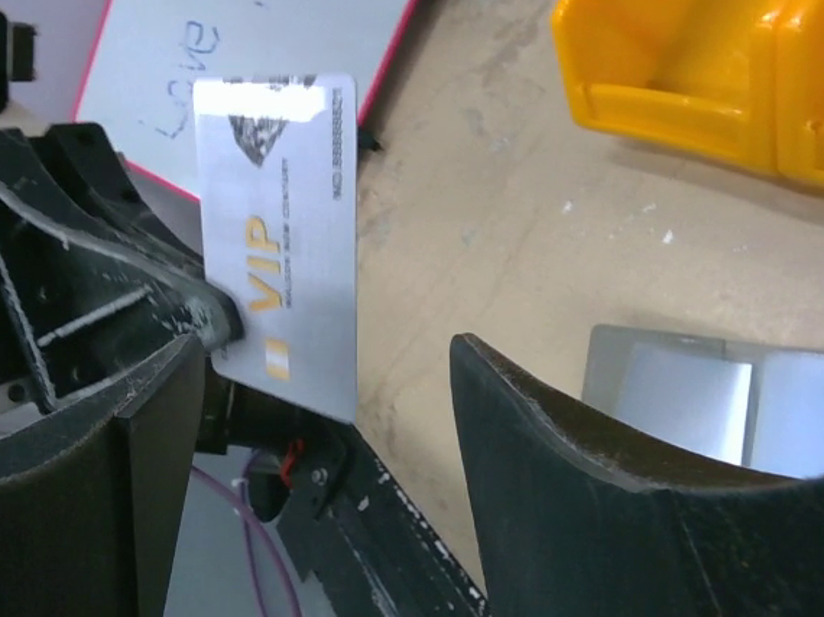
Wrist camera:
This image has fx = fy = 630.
With the gripper at the image centre, which of its sides is less likely to bump the pale card at (279, 256), right or left?
Answer: right
Which side should I shove the pale card at (279, 256) from, right or left, so it slides out of the frame across the more distant side edge?
Answer: left
